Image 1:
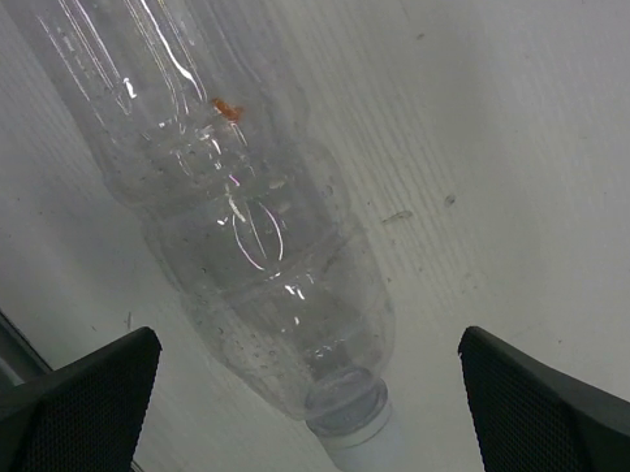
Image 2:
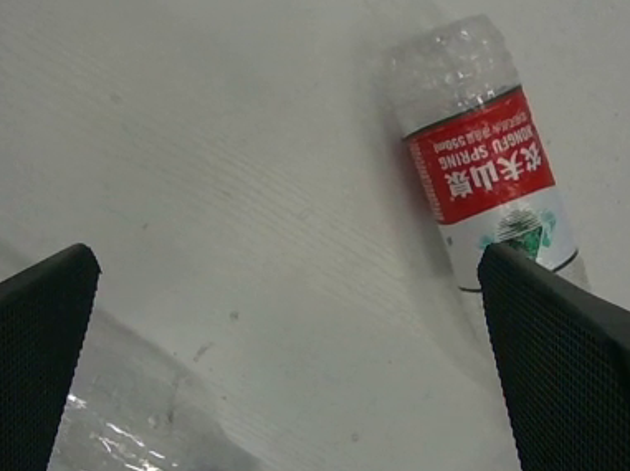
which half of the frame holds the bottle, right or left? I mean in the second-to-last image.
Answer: left
